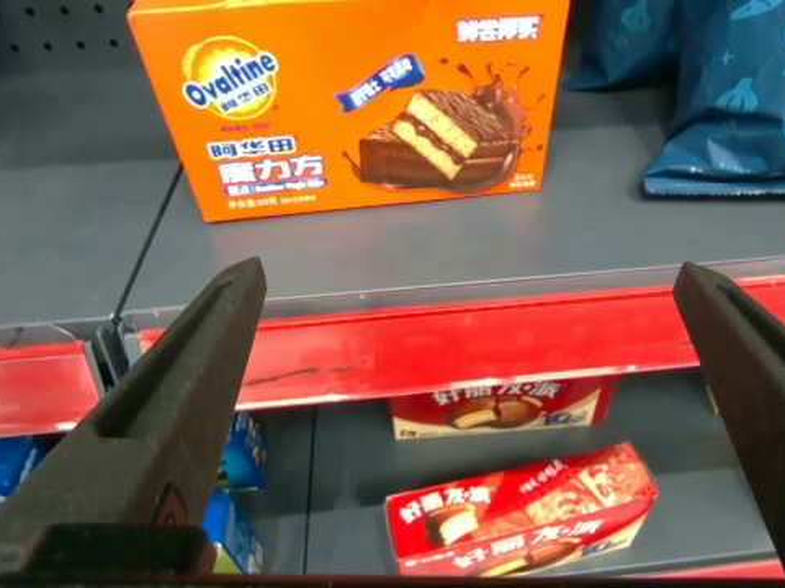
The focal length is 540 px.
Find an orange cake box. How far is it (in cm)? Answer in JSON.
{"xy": [345, 103], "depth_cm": 27.7}
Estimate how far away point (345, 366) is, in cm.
26.6
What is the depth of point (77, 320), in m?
0.25
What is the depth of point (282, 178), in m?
0.30
